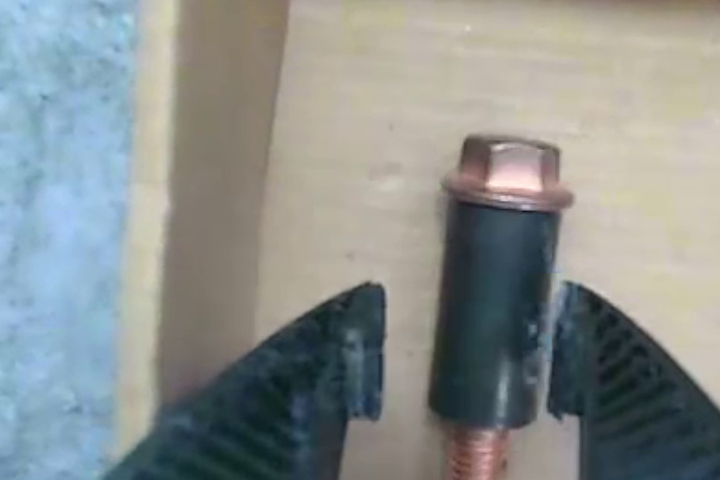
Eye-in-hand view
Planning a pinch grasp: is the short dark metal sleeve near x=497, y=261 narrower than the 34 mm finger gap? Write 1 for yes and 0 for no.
1
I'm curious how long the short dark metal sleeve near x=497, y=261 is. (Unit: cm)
3.4 cm
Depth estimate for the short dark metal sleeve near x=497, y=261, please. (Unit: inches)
4.9 in
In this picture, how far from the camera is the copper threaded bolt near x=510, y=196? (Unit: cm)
12.3 cm
